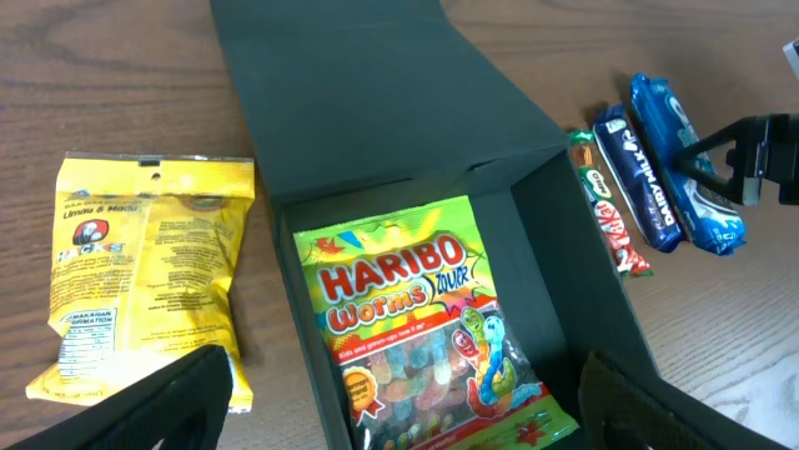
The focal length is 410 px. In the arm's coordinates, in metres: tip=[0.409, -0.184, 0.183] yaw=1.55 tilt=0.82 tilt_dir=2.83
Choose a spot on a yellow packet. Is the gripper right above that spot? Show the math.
Yellow packet: at (151, 210)
Spot straight below the gripper: (332, 362)
Error right in the picture ≈ -0.106 m
Error up in the picture ≈ 0.083 m
Picture right, in the arm's axes = (cos(yaw), sin(yaw)) = (cos(1.55), sin(1.55)) = (0.021, 1.000)
Picture up, in the arm's axes = (-sin(yaw), cos(yaw)) = (-1.000, 0.021)
Move = error right × picture right + error up × picture up = -0.106 × (0.021, 1.000) + 0.083 × (-1.000, 0.021) = (-0.085, -0.104) m
Target = tip + move = (0.409, -0.184) + (-0.085, -0.104) = (0.324, -0.288) m
Length of the move = √((-0.085)² + (-0.104)²) = 0.134 m
Lined up (within 0.02 m)? 0.134 ≥ 0.02, so no
